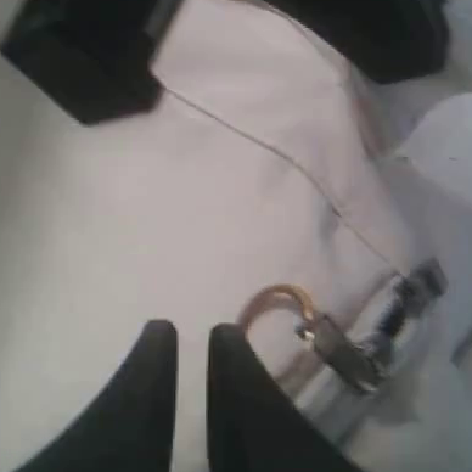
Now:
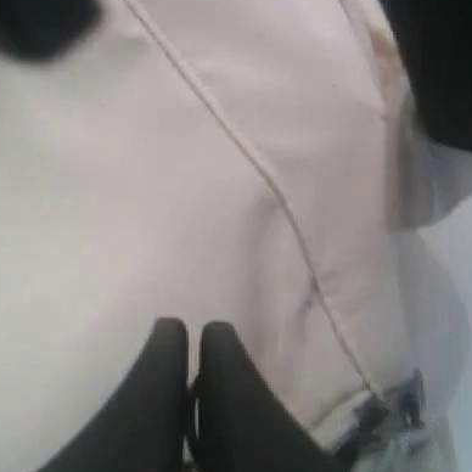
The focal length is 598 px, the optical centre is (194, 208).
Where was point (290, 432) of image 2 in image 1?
on the gripper
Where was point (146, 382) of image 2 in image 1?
on the gripper
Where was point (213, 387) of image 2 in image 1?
on the gripper
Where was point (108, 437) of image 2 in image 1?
on the gripper
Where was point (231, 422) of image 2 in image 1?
on the gripper
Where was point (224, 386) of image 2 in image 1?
on the gripper
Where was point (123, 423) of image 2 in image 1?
on the gripper
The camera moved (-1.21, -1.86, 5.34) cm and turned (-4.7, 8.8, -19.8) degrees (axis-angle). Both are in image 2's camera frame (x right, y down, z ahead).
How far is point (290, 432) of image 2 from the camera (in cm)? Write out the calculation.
In image 1: it moves with the camera, so can't triangulate
Depth ≈ 8.0 cm
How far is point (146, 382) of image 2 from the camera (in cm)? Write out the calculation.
In image 1: it moves with the camera, so can't triangulate
Depth ≈ 9.1 cm
